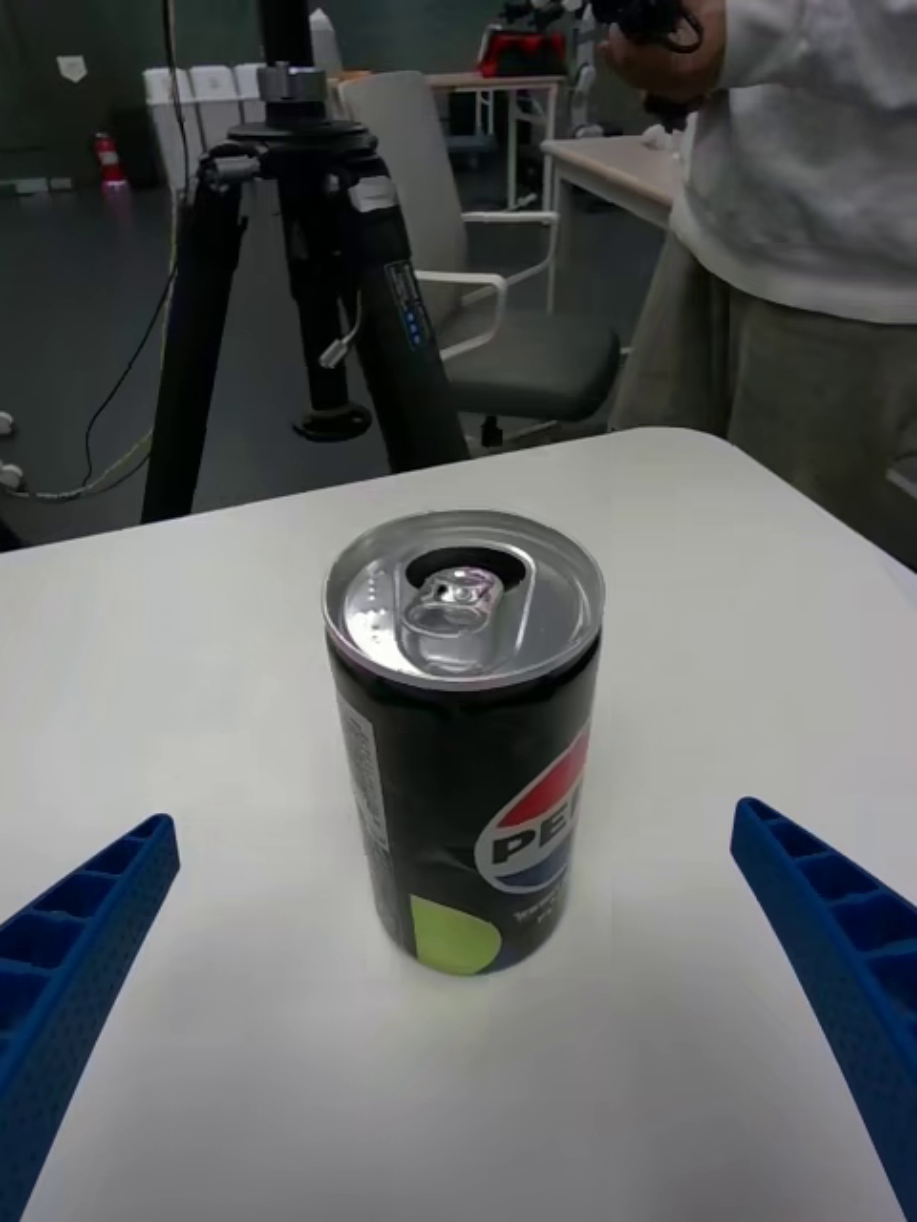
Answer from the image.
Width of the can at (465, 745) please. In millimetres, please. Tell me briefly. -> Edge to edge, the can at (465, 745) spans 48 mm.
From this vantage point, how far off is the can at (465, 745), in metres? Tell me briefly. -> In this image, the depth of the can at (465, 745) is roughly 0.128 m.
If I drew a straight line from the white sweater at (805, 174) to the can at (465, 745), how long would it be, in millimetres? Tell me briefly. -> The distance from the white sweater at (805, 174) to the can at (465, 745) is 821 mm.
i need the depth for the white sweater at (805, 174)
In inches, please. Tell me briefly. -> Along the camera's viewing axis, the white sweater at (805, 174) is 28.4 in out.
